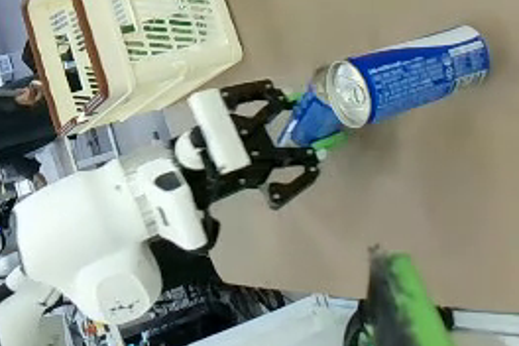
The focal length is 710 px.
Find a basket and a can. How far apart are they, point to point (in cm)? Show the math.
Basket: pixel (126, 16), depth ≈ 91.0 cm
Can: pixel (376, 85), depth ≈ 52.4 cm
Offset across the image ≈ 24.0 cm
Depth offset = 91.0 - 52.4 = 38.6 cm
Distance = sqrt(offset across the image^2 + depth offset^2) = sqrt(24.0^2 + 38.6^2) = 45.5 cm
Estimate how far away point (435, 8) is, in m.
0.601
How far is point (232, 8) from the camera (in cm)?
96.0
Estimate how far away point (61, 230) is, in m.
0.658
